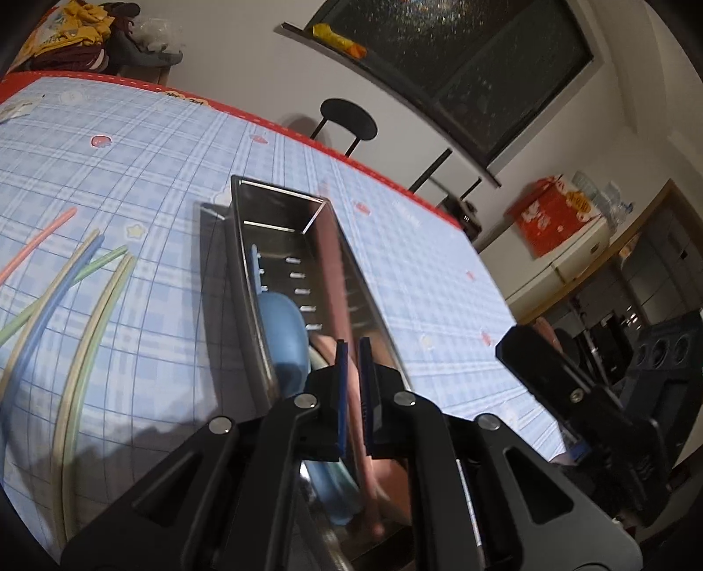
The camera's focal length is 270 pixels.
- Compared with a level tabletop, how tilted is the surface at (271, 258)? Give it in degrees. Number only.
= 2
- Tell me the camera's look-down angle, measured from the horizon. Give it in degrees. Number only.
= 36
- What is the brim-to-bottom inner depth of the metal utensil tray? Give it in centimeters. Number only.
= 4.0
